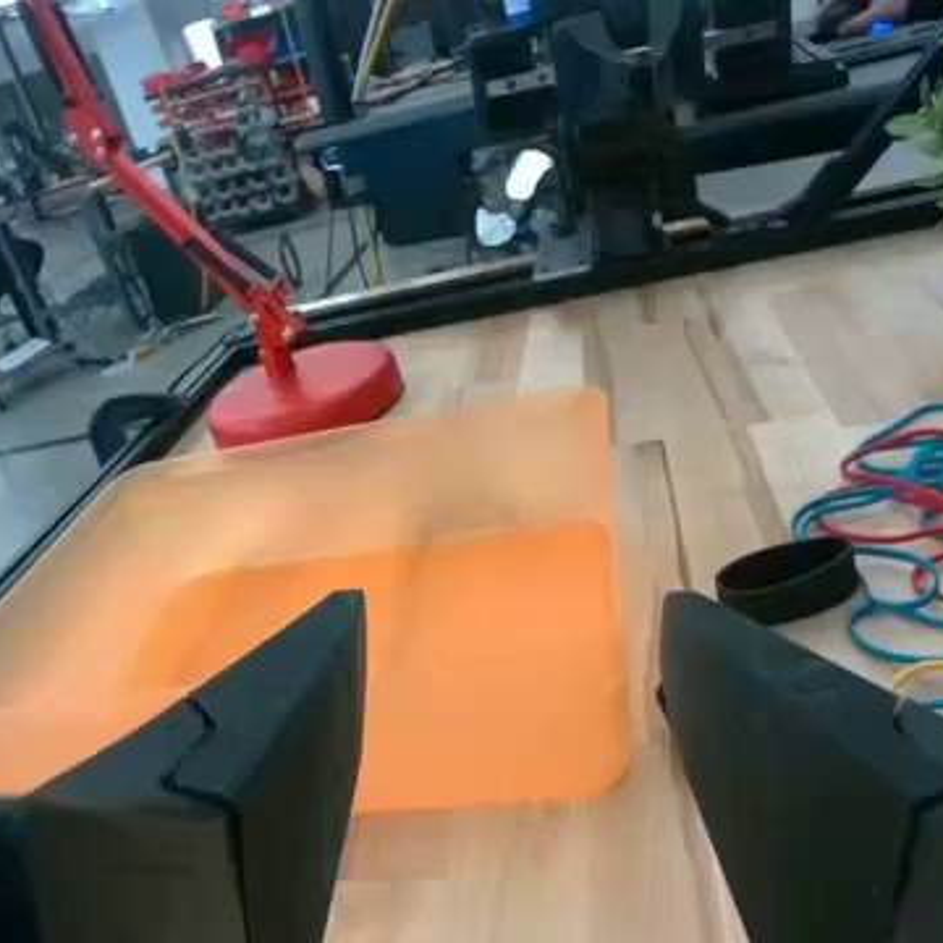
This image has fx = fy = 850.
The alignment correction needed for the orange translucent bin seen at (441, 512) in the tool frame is 10 millimeters to the left and 77 millimeters down.
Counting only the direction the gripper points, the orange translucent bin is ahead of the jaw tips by 229 millimeters.
